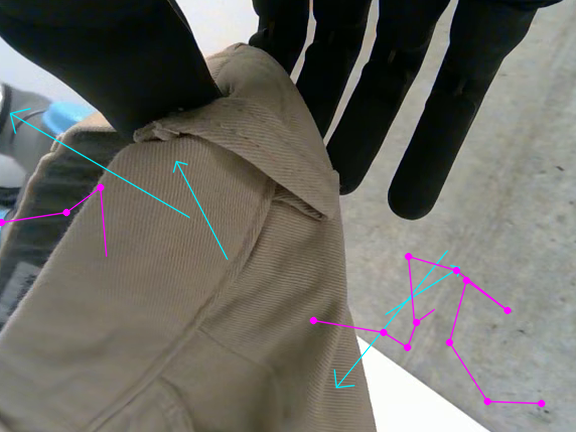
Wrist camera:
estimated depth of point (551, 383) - 605 mm
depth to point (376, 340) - 775 mm
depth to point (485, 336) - 663 mm
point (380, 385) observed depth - 685 mm
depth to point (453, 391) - 686 mm
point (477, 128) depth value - 699 mm
